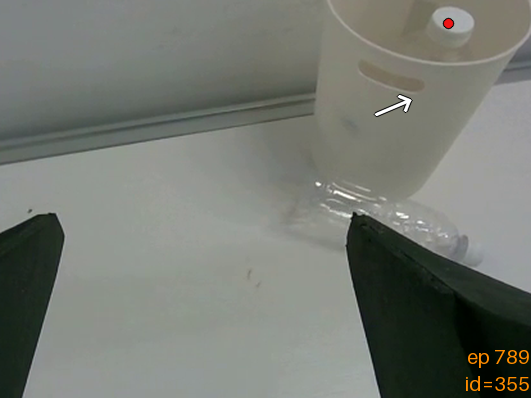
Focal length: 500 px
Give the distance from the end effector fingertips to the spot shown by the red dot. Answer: Approx. 41.0 cm.
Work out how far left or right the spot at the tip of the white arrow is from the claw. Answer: Right 18.0 cm.
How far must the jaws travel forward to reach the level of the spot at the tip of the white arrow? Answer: Approx. 25.3 cm.
